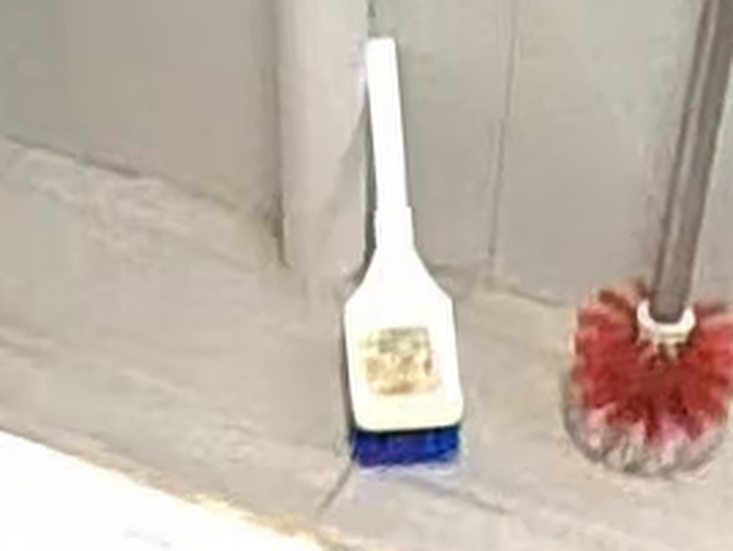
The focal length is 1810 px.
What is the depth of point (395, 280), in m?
0.95
